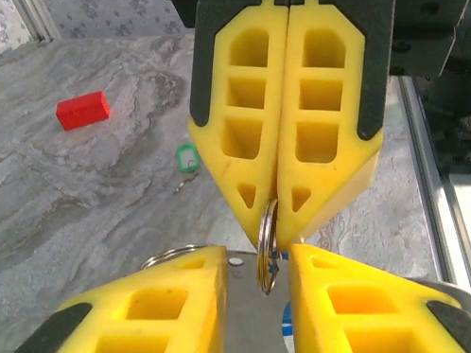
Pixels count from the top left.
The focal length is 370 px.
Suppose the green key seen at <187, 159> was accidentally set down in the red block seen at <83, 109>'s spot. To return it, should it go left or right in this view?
right
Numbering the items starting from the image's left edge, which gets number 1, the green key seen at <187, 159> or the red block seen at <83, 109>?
the red block
